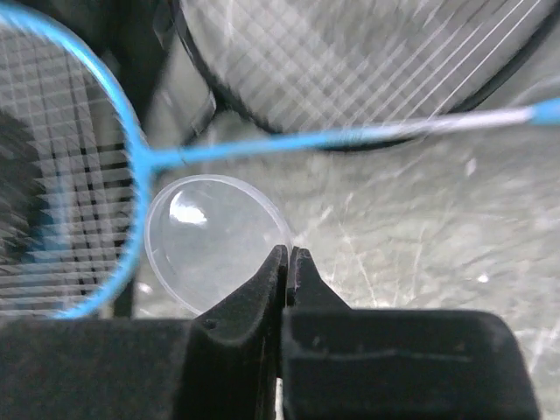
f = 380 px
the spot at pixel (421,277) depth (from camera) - 22.8 cm.
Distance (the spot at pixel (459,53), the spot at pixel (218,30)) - 13.6 cm.
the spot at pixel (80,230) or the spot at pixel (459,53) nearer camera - The spot at pixel (459,53).
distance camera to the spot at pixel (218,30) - 22.3 cm.
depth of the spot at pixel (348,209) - 23.0 cm.
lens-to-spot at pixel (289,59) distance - 21.6 cm.
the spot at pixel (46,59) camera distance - 22.7 cm.
